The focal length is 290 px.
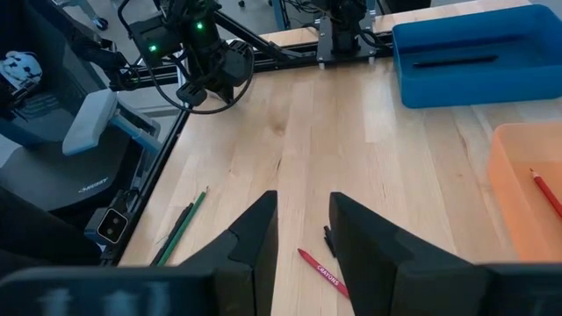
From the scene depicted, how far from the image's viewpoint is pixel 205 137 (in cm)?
58.1

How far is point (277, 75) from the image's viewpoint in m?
0.664

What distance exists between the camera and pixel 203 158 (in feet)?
1.777

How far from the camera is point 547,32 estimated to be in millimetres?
487

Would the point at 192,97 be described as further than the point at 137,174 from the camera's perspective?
No

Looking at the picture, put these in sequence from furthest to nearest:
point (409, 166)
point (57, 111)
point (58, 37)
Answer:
1. point (57, 111)
2. point (58, 37)
3. point (409, 166)

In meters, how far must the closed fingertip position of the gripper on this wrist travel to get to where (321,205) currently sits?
0.317

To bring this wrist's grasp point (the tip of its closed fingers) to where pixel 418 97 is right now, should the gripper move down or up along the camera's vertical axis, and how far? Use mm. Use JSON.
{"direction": "up", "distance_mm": 116}

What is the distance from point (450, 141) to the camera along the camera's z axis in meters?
0.438

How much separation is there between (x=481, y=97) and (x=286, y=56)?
0.390m

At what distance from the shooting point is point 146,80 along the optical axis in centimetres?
76.7

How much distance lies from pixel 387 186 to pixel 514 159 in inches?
6.82

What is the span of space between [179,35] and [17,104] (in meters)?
0.851

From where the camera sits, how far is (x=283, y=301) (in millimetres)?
345

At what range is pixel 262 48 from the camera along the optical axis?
638 millimetres

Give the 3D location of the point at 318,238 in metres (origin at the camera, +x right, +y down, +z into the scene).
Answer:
(0.051, 0.112, 0.387)

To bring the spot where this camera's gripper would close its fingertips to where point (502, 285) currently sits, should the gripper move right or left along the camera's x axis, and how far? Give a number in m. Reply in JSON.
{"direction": "right", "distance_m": 0.017}

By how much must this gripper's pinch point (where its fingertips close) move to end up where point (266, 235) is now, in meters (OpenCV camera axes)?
(-0.014, 0.002, -0.037)

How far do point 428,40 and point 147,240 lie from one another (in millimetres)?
639

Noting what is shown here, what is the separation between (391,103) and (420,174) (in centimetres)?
16.3

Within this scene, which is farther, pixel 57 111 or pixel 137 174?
pixel 57 111

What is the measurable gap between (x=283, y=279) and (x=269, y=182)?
158 millimetres

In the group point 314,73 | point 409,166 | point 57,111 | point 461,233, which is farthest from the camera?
point 57,111

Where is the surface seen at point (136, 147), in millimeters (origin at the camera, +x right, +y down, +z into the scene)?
(-499, -30, 982)

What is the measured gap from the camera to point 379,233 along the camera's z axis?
0.237 feet

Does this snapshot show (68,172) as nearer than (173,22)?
No

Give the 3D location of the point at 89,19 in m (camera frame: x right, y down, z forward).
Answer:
(-2.193, -1.554, 3.224)
